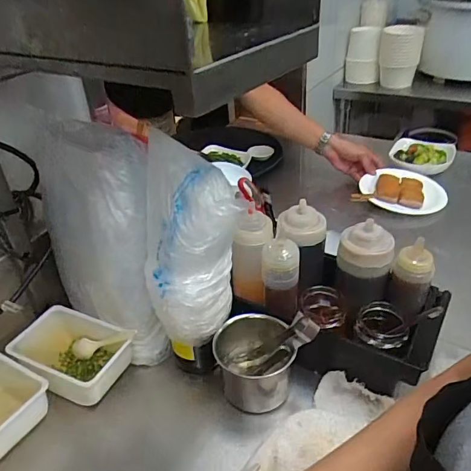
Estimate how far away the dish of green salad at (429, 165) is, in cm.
107.3
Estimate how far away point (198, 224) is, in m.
0.425
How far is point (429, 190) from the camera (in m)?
0.967
